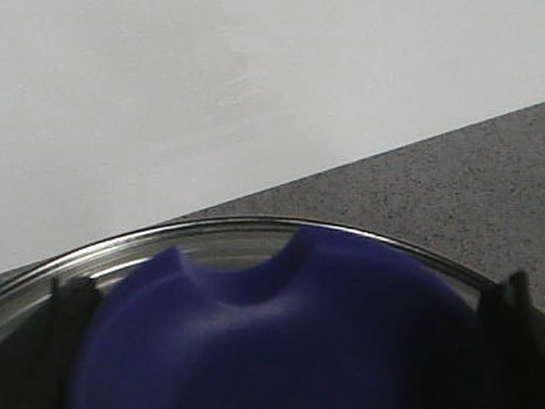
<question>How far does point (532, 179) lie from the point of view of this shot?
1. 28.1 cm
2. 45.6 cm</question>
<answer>2</answer>
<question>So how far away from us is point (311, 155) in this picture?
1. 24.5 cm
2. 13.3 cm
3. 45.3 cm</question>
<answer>3</answer>
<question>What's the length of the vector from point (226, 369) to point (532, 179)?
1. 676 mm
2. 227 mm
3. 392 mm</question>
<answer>3</answer>
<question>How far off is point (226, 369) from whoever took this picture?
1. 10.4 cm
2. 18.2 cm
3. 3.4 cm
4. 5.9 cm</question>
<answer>1</answer>
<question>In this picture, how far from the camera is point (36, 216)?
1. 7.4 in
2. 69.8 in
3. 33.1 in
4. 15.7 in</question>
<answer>4</answer>
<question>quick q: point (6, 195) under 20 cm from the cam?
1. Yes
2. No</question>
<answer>2</answer>
